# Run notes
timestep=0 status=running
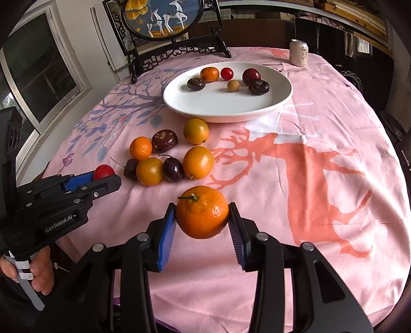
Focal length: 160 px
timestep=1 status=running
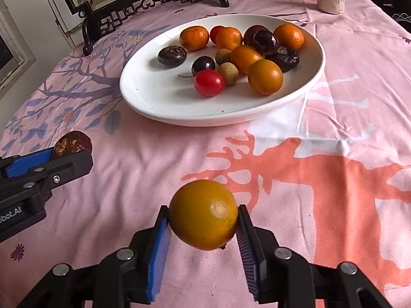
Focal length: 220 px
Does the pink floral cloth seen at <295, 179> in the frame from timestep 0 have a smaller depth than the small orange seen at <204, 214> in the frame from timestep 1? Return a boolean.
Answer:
False
